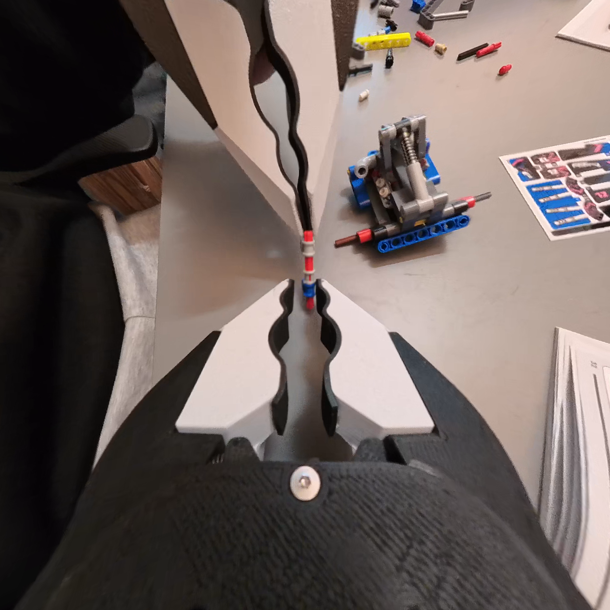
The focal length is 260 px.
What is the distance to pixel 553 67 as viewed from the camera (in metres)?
0.229

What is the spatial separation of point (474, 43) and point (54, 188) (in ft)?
1.652

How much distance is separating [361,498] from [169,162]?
0.286m

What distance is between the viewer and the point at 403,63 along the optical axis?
0.835ft

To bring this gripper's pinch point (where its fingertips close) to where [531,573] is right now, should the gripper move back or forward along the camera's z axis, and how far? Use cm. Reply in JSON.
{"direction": "back", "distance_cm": 11.3}

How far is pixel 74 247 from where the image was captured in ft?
0.756

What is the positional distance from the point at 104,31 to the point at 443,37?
30.7 cm

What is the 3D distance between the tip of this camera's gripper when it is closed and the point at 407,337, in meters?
0.071

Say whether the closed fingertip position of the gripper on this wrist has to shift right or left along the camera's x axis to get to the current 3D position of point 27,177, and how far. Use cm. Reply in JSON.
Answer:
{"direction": "left", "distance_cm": 31.5}

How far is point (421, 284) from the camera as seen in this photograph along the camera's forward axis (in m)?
0.167

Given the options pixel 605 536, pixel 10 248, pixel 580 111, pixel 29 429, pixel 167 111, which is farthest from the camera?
pixel 167 111

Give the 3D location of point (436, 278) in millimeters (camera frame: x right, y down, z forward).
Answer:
(86, -18, 168)

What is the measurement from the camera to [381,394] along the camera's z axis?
0.235 ft

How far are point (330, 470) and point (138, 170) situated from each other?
0.995 metres

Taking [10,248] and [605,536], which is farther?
[10,248]

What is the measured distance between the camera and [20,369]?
161mm

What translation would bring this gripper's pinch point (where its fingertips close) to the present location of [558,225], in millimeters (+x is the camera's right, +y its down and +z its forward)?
(171, -39, 20)

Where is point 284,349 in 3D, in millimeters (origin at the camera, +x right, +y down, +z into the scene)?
(-13, 28, 161)

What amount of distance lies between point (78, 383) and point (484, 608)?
9.57 inches

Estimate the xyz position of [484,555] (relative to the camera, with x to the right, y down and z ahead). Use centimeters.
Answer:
(2.9, 4.0, 4.1)

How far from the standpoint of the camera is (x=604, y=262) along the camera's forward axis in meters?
0.159

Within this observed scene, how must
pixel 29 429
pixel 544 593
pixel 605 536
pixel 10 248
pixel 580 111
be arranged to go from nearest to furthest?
pixel 544 593 < pixel 605 536 < pixel 29 429 < pixel 10 248 < pixel 580 111

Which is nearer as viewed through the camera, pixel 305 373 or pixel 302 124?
pixel 302 124

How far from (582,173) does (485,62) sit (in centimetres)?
14.9

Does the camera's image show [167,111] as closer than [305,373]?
No

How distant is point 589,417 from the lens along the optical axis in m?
0.119

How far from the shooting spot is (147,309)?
0.233 metres
